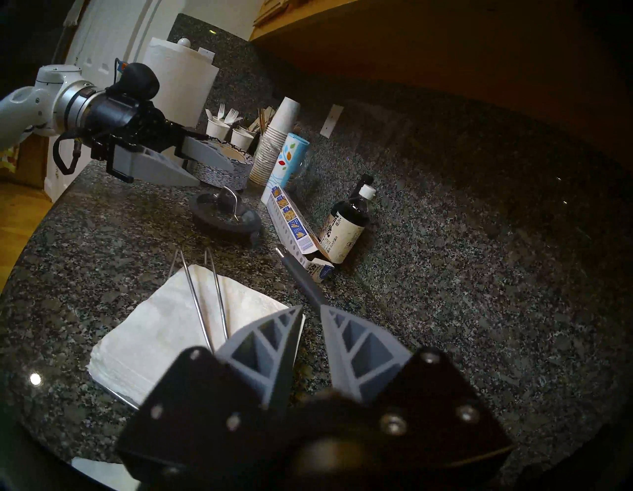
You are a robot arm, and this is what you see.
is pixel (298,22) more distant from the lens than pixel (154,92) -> yes
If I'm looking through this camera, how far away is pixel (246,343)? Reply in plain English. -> Pixel (246,343) lies at roughly 8.3 centimeters from the camera.
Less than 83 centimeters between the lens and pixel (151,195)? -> yes
